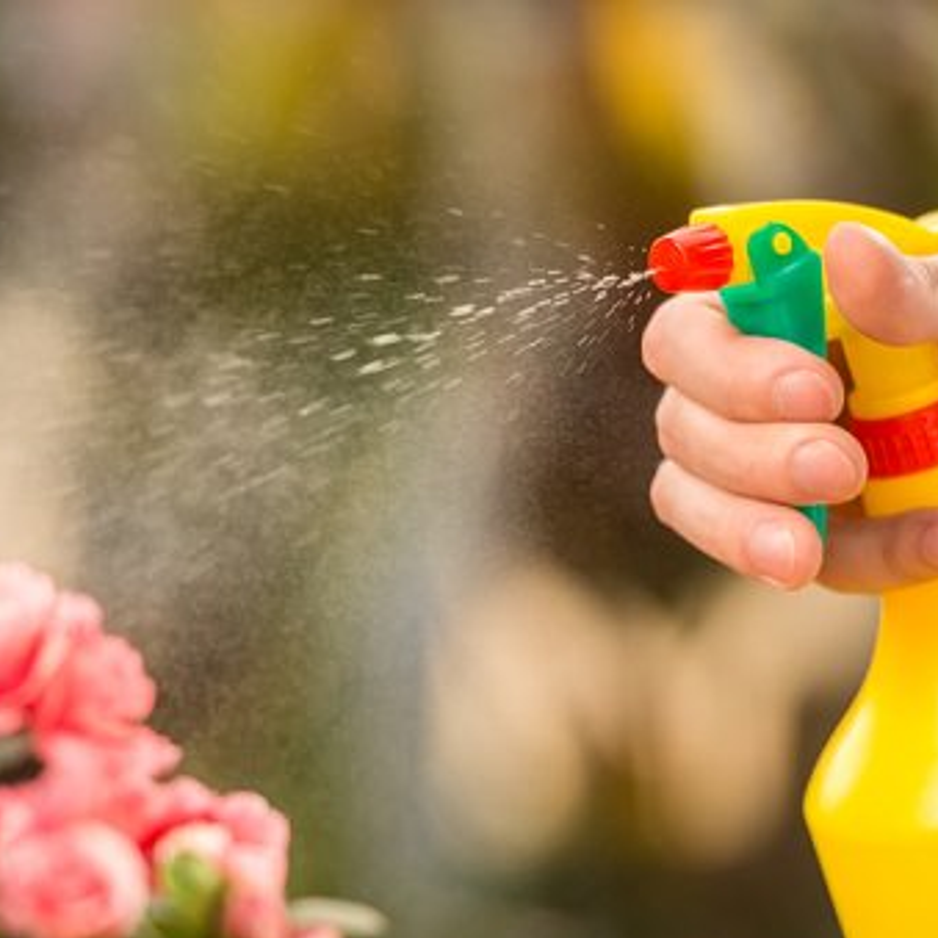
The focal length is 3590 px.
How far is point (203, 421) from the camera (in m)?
1.266
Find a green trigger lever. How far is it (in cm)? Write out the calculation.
Pixel: (784, 305)
Edge pixels: (770, 225), (823, 540)
Apparent span = √((823 - 770)² + (540 - 225)²) = 319 px
True span ≈ 8.3 cm
Distance = focal length · true span / apparent span = 3590 · 8.3 / 319 = 93.4 cm
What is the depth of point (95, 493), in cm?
127.3
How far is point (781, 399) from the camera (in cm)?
93.4
